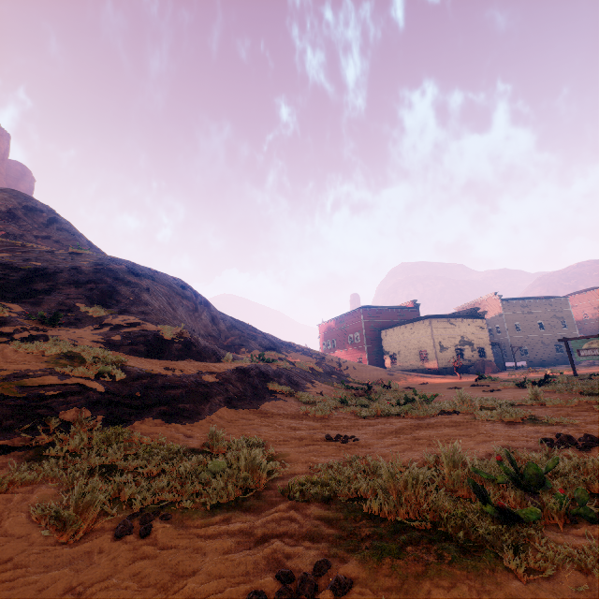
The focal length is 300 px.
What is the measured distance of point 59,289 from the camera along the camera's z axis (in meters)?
13.0

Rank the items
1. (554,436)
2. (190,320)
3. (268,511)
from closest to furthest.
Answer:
1. (268,511)
2. (554,436)
3. (190,320)

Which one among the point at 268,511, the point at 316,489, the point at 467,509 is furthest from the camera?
the point at 316,489

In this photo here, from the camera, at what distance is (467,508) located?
2.29 m

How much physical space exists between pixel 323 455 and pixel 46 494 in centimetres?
325

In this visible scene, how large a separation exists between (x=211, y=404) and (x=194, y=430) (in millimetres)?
1531

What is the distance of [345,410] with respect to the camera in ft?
28.1

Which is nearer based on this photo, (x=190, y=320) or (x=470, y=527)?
(x=470, y=527)

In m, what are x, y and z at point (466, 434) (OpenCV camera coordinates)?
(2.91, 2.36, 5.22)

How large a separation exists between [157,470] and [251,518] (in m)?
1.71

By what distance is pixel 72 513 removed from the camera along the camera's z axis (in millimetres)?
2445

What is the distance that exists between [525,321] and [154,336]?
191 feet

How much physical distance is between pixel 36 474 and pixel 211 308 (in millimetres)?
24163

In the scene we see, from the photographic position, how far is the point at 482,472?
272cm

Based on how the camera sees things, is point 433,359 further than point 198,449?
Yes

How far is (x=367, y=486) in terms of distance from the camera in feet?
9.78

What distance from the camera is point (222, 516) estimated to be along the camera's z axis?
2645 millimetres

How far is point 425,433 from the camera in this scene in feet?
17.7

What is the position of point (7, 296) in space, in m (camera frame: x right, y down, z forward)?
(-10.71, -0.12, 10.97)

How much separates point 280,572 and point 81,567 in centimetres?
140

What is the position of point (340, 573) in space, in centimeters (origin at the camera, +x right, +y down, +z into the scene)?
(25, 166, 181)

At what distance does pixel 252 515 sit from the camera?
2.69 meters

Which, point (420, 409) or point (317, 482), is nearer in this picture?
point (317, 482)
